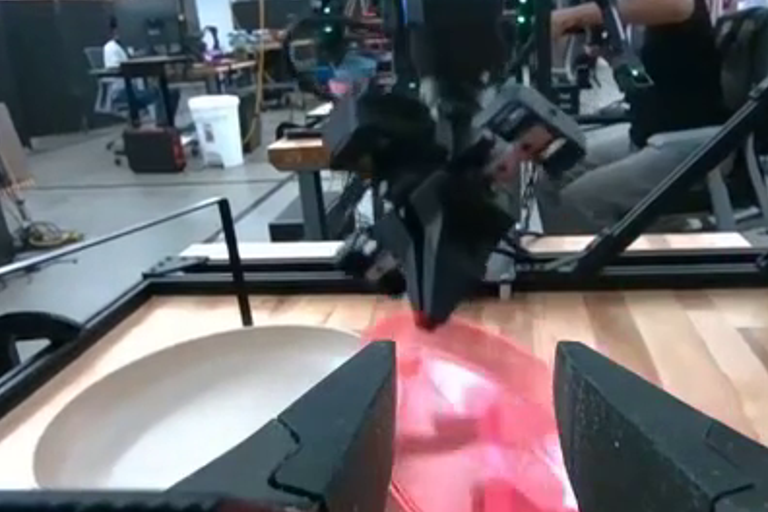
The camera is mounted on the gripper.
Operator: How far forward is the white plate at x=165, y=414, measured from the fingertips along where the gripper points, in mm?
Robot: Approximately 242 mm.
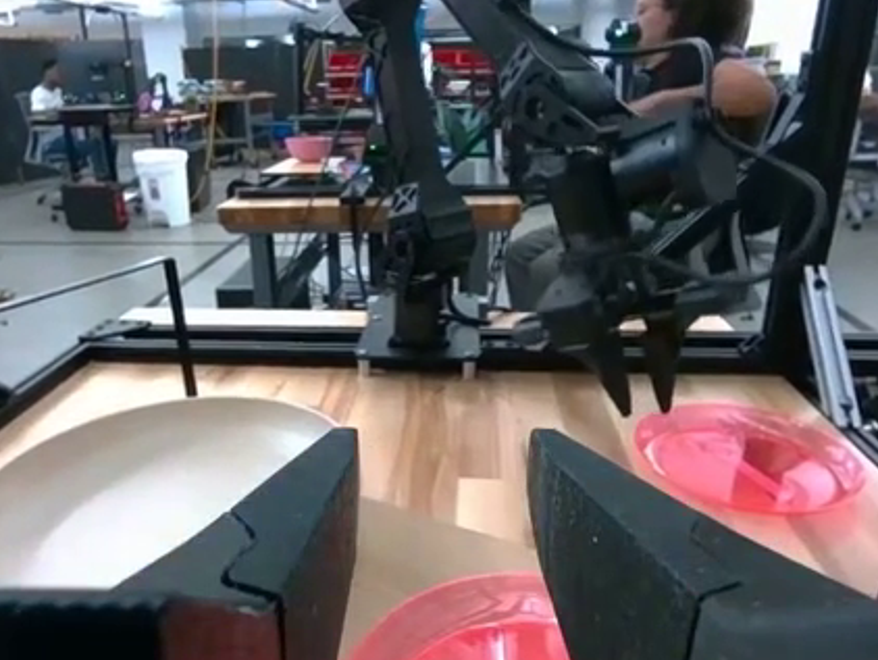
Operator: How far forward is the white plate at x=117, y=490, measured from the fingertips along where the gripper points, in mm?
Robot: Approximately 246 mm.
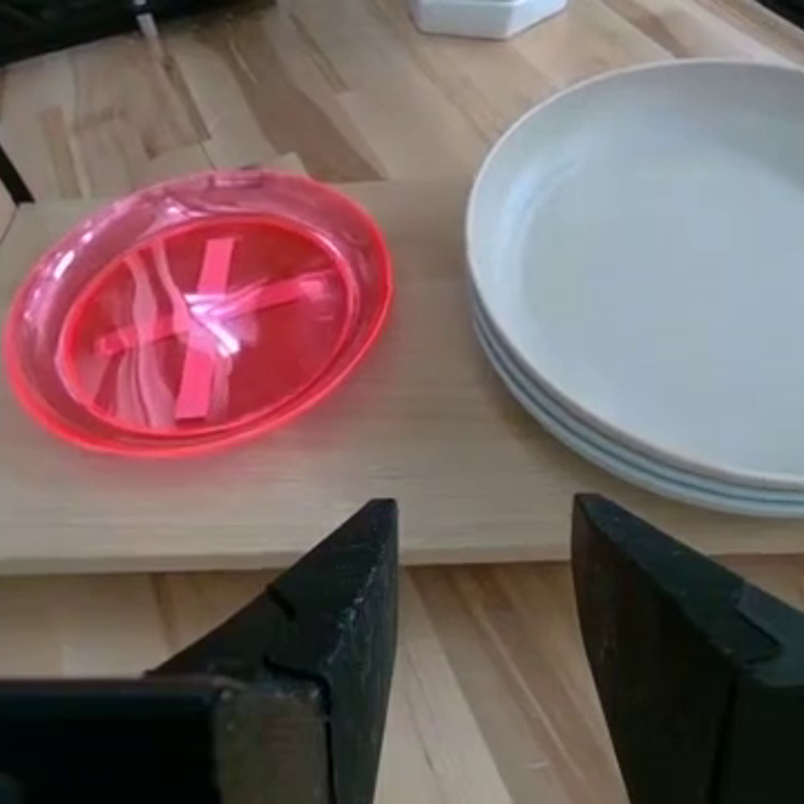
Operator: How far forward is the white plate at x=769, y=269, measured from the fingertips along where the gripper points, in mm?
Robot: Approximately 186 mm.
